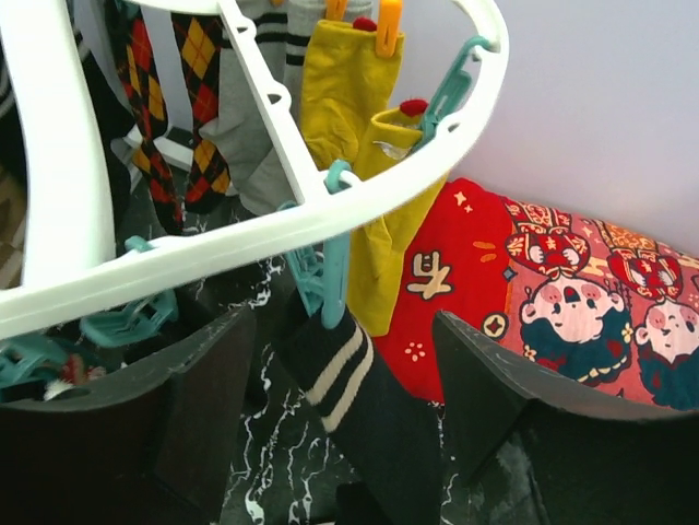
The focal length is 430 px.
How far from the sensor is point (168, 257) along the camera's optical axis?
0.403 ft

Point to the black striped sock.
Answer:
(359, 405)

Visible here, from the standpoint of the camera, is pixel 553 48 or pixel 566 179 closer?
pixel 553 48

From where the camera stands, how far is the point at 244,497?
50.0 cm

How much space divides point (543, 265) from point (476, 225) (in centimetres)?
10.1

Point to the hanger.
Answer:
(218,246)

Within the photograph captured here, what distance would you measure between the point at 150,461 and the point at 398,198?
3.72 inches

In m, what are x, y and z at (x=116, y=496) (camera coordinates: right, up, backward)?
(-0.036, -0.035, -0.064)

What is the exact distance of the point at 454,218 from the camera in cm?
59.0

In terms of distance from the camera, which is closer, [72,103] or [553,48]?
[72,103]

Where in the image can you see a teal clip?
(329, 272)

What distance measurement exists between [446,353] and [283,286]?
528 millimetres

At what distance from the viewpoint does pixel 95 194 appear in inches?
5.32

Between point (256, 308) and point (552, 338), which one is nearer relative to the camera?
point (552, 338)

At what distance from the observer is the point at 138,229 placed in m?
0.631

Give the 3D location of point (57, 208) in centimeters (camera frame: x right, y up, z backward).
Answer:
(-9.0, 1.8, -13.0)

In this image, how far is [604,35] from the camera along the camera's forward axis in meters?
0.477

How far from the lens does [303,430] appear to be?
0.552m

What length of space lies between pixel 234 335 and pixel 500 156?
23.99 inches

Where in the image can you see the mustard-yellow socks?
(339, 88)

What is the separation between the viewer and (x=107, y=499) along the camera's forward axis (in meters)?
0.063
